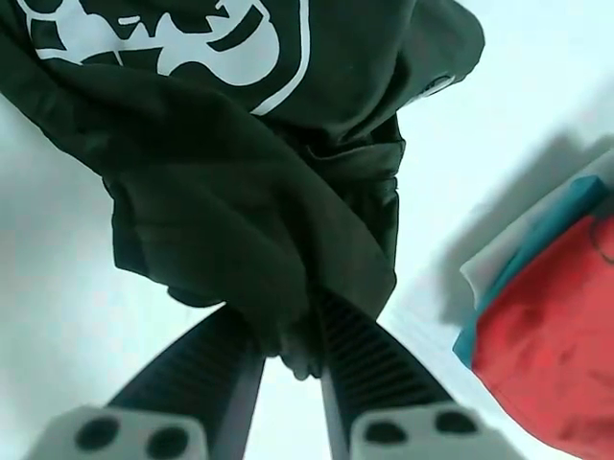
How much distance lies between the point at (510, 106) and the blue-green cloth located at (523, 248), point to point? Tell me briefly. -> About 77 mm.
camera distance: the point at (227, 17) less than the blue-green cloth located at (523, 248)? True or false? -> true
Is the red shirt located at (547, 345) less than 340 mm from the camera? True or false? -> true
What's the depth to the point at (197, 365)? Tell me briefly. -> Looks like 97 mm.
Who is nearer to the camera, the point at (56, 356) or the point at (352, 374)? Answer in a sentence. -> The nearer one is the point at (352, 374).
What is the distance between the camera and the point at (31, 89)? Answer in a sentence. -> It's about 187 mm away.
Checking: how far is the point at (553, 344) from my camera right now? Tell me briefly. -> About 211 mm.
What is the depth value of the point at (510, 106)? Tell me briefly. -> Maybe 235 mm.
